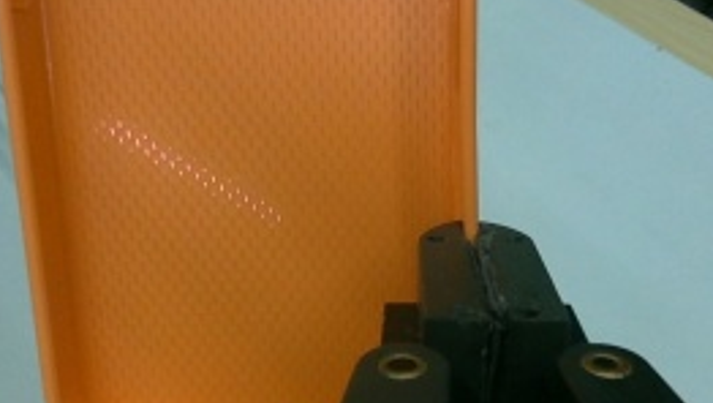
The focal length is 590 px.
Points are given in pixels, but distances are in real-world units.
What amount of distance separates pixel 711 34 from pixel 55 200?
1.493ft

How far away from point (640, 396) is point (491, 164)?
0.833 feet

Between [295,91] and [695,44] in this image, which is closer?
[295,91]

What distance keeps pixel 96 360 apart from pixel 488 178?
233 millimetres

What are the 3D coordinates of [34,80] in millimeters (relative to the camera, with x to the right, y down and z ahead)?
(-44, -16, 87)

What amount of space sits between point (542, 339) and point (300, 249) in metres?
0.04

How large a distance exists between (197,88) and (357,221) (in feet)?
0.10

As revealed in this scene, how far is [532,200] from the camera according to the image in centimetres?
29.1

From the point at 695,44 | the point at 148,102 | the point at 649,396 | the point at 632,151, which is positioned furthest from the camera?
the point at 695,44

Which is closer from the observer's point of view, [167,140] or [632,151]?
[167,140]

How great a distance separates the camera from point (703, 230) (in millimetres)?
279

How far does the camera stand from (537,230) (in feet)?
0.92

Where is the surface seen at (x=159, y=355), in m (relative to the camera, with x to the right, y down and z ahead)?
(-0.031, 0.025, 0.097)

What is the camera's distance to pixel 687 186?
0.30 m

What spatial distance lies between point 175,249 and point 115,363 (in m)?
0.02

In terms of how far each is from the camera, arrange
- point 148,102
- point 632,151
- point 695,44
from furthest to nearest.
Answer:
point 695,44
point 632,151
point 148,102

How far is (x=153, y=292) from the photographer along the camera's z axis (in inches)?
3.76

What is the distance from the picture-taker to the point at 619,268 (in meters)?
0.27

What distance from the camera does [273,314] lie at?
9.7 centimetres

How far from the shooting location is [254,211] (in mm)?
95

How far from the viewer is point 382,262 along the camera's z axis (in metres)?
0.10

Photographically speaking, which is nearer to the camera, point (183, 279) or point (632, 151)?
point (183, 279)

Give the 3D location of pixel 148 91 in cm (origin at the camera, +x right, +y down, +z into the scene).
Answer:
(-3.0, -1.6, 9.1)
